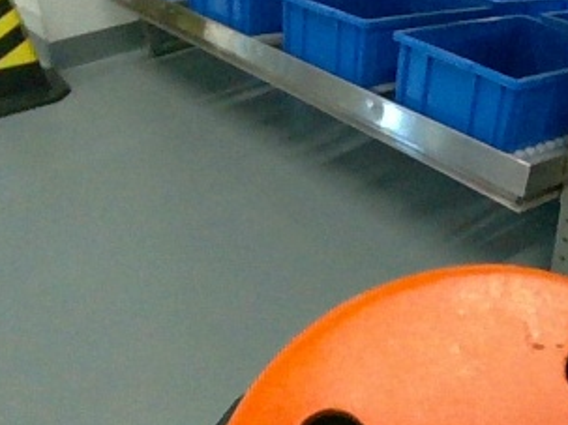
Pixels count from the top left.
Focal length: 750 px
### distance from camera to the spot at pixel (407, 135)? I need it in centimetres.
I'd estimate 166.4 centimetres.

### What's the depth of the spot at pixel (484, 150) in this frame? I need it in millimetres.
Looks like 1490 millimetres.

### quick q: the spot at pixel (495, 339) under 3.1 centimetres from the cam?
No.

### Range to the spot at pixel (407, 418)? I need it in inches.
The spot at pixel (407, 418) sits about 3.0 inches away.

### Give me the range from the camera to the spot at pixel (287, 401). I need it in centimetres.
8.1 centimetres.

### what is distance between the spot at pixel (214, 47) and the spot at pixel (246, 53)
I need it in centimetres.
Around 19.2 centimetres.

